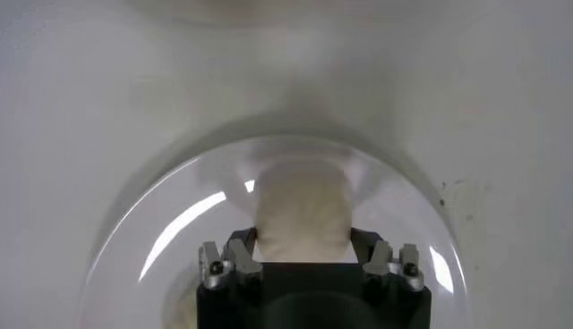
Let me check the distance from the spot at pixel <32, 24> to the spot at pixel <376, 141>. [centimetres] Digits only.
29.9
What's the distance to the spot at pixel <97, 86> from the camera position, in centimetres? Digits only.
23.8
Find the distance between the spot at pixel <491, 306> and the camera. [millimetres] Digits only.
275
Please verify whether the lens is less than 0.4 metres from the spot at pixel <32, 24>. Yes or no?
Yes.
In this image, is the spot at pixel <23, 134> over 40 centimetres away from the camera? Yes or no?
No.
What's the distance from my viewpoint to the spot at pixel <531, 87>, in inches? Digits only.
11.0
